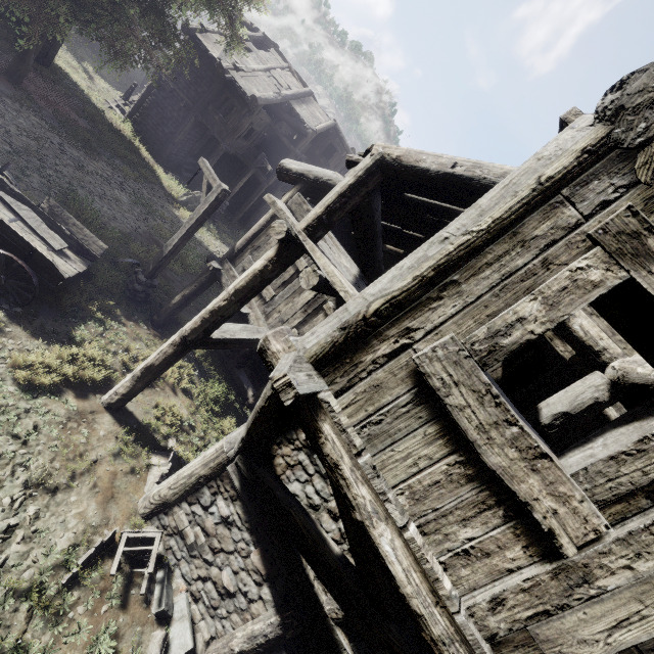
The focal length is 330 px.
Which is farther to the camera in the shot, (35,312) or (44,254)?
(35,312)

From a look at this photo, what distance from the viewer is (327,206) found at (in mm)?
4926

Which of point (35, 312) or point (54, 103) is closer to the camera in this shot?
point (35, 312)

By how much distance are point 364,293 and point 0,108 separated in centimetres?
1575

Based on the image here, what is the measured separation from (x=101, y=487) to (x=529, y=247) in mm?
7113

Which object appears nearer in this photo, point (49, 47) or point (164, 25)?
point (164, 25)

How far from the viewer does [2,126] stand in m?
10.3

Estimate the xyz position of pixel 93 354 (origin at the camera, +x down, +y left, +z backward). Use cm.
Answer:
(58, 503, -704)

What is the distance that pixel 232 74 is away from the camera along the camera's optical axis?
17.7 meters

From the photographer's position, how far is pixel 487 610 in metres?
1.92

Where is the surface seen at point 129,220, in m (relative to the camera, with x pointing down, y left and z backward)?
(-4.16, 7.70, -12.73)

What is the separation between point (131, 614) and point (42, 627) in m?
1.15

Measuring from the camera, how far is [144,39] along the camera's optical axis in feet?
35.0

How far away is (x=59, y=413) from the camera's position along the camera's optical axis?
19.5 ft

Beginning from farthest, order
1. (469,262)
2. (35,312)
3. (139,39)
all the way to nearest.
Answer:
(139,39) → (35,312) → (469,262)

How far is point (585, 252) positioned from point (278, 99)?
22.0 metres

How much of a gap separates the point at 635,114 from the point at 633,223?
62 centimetres

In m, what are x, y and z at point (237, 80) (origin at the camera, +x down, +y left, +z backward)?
(-13.42, 4.86, -17.78)

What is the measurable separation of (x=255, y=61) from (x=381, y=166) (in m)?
21.1

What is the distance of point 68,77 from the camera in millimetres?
18375

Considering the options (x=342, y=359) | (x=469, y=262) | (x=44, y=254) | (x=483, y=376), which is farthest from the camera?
(x=44, y=254)

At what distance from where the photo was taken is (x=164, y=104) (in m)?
18.9

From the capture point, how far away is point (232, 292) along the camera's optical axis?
18.2 ft
